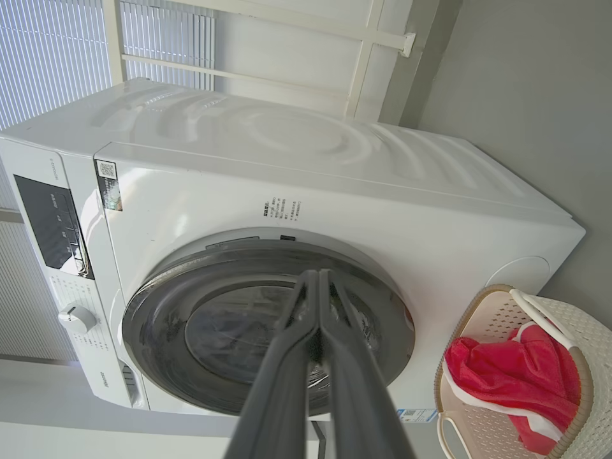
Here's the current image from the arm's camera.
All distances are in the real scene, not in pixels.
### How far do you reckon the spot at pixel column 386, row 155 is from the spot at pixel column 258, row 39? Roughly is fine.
0.88 metres

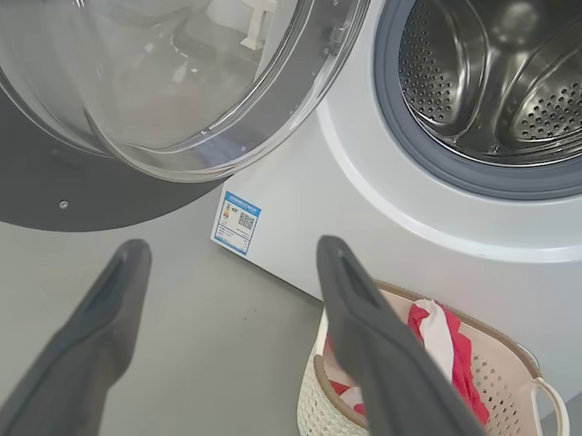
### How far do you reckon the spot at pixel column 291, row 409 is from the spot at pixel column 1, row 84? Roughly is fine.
0.54 metres

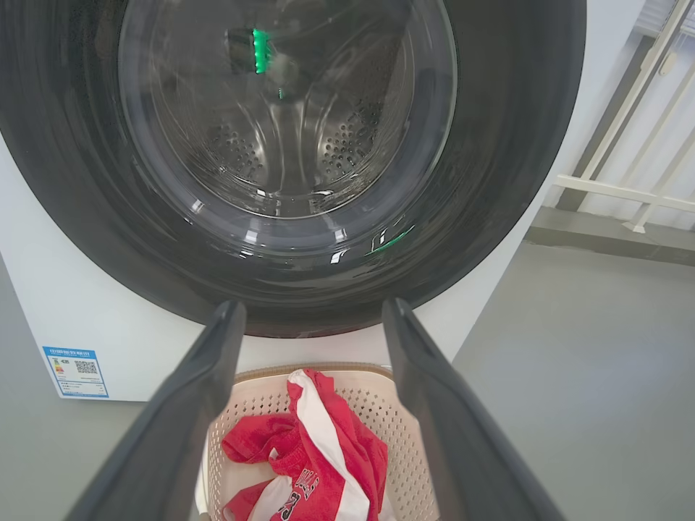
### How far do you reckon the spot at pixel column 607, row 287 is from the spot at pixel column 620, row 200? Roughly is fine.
0.56 metres

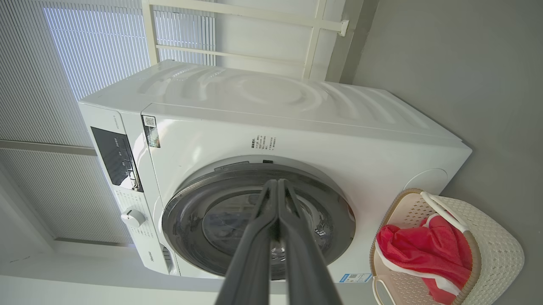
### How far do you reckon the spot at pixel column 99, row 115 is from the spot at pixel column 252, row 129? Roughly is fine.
0.30 metres

